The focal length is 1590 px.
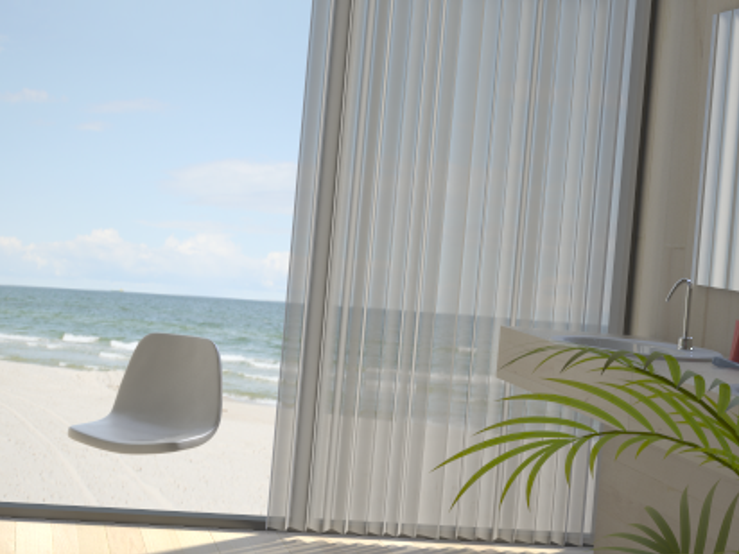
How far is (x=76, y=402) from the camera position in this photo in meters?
15.5

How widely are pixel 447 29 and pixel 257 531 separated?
6.02 feet

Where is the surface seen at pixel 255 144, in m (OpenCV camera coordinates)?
(-1.12, -1.31, 15.55)

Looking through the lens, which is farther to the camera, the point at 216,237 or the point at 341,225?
the point at 216,237

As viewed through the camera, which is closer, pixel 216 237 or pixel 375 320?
pixel 375 320

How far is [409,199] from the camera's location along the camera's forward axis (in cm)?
538

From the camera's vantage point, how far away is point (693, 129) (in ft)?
17.3

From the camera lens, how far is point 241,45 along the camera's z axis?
15486 millimetres

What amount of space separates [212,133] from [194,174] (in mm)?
442

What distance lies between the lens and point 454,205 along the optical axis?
5.45 metres

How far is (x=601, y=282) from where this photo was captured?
554 centimetres

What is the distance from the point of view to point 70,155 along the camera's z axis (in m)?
15.3

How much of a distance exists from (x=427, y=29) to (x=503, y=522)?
1721 millimetres

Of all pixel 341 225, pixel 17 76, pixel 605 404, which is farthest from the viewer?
pixel 17 76

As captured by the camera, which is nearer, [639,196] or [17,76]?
[639,196]

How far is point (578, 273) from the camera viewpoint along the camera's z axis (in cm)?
556

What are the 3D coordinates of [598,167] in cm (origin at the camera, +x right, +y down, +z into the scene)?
(80, -38, 557)

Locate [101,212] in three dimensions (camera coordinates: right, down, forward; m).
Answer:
(-2.62, -0.63, 15.41)

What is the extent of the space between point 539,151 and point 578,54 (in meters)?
0.37

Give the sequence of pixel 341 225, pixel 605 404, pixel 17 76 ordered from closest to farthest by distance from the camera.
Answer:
pixel 605 404 < pixel 341 225 < pixel 17 76

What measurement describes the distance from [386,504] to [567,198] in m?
1.23

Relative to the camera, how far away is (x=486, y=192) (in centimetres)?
550

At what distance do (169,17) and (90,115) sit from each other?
1.24 metres
